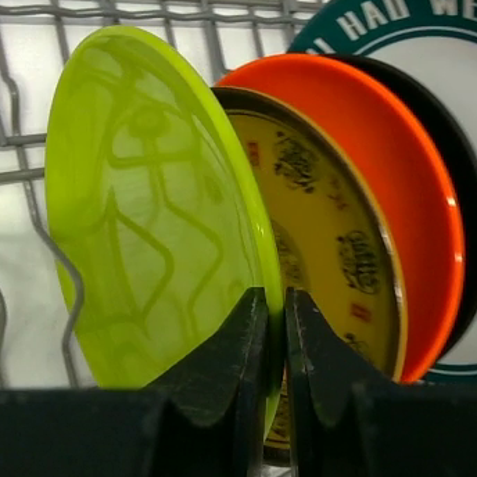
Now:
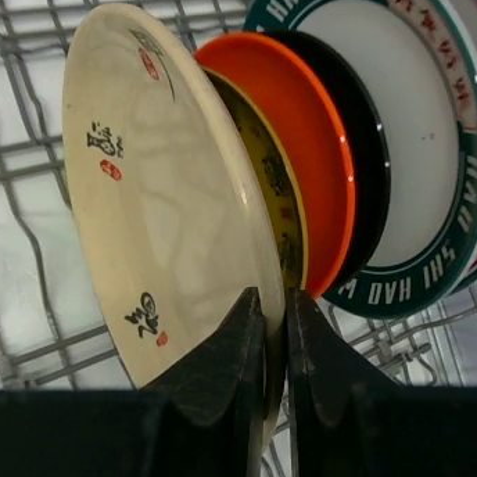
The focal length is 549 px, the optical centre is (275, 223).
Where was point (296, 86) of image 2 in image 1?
[399, 151]
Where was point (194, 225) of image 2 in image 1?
hidden
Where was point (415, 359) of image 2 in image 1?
hidden
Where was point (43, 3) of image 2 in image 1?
out of view
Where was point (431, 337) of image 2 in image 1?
hidden
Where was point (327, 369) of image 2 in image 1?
on the gripper
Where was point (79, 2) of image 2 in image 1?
out of view
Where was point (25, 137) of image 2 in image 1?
out of view
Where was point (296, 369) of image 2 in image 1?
on the gripper
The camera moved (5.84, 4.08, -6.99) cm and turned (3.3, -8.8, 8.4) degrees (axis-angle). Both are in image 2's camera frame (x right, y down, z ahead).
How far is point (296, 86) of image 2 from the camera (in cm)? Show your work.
In image 1: (399, 151)
Lens distortion: small
With the camera's turn undone = (399, 151) rotated by (-3.3, 8.8, -8.4) degrees = (480, 156)
Parallax in x = 480 - 296 = 184 px
Pixels from centre = 480 - 275 = 205 px
Depth = (focal length × move right - pixels from centre × move ahead) / parallax = (549 × 5.84 - 205 × (-6.99)) / 184 = (3206.16 - (-1432.95)) / 184 = 4639.11 / 184 = 25.2 cm
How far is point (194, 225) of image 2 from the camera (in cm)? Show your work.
In image 1: hidden, so can't triangulate
Depth by eye ≈ 18.5 cm
